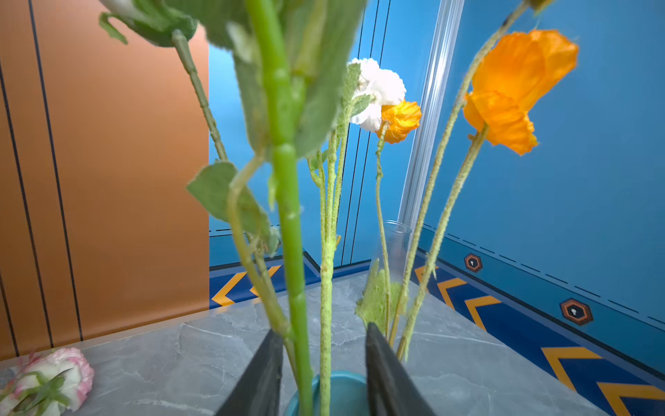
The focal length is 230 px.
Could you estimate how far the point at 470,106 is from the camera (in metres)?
0.127

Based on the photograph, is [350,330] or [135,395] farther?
[350,330]

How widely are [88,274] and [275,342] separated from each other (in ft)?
1.630

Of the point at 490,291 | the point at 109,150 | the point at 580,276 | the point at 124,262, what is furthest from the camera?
the point at 490,291

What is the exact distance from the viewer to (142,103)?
37.2cm

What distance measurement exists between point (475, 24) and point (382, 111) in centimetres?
56.8

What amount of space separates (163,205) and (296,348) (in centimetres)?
43.2

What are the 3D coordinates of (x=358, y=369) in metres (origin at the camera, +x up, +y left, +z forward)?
(-0.267, -0.059, 0.403)

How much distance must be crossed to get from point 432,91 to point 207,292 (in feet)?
2.519

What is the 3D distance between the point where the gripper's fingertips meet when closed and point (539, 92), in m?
0.147

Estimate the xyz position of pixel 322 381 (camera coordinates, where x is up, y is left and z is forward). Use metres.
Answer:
(-0.098, 0.001, 0.138)

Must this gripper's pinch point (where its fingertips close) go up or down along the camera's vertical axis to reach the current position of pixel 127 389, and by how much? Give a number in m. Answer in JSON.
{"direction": "down", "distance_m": 0.194}

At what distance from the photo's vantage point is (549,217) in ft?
1.614

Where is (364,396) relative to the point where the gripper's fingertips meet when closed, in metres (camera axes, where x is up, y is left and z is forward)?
(-0.061, -0.026, 0.051)

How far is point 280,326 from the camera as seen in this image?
92mm

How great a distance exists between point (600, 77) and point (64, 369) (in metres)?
0.941

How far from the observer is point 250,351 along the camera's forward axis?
1.336ft

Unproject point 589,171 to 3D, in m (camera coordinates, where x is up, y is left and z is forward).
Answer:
(0.056, -0.504, 0.442)

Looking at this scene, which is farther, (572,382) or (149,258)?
(572,382)

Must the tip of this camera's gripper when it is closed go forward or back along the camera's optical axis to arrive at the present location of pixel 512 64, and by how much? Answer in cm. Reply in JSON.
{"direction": "forward", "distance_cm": 1.9}

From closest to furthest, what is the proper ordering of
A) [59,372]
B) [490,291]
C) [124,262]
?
[59,372]
[124,262]
[490,291]

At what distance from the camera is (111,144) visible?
1.199ft

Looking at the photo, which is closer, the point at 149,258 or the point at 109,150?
the point at 109,150

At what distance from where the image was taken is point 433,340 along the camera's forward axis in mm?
485

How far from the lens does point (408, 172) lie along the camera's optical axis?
2.455 ft

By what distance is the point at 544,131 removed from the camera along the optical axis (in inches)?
19.42

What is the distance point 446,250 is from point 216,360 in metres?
0.625
